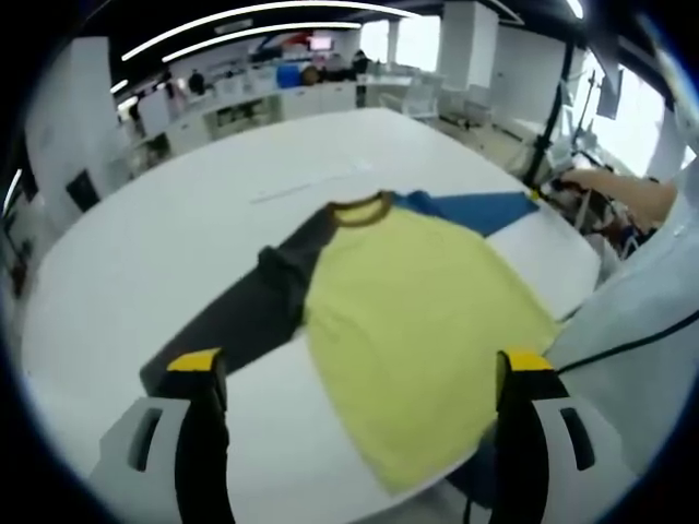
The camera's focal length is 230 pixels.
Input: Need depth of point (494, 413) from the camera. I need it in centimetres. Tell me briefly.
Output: Estimated at 20.1 centimetres.
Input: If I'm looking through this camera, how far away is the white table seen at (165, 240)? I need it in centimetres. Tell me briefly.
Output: Somewhere near 38.3 centimetres.
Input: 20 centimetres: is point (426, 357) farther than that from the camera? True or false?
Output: true
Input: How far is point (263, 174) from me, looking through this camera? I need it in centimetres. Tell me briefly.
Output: Around 54.8 centimetres.
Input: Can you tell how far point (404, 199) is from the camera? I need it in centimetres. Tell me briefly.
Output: About 46.2 centimetres.
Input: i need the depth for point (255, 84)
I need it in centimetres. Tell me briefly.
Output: That's 163.5 centimetres.
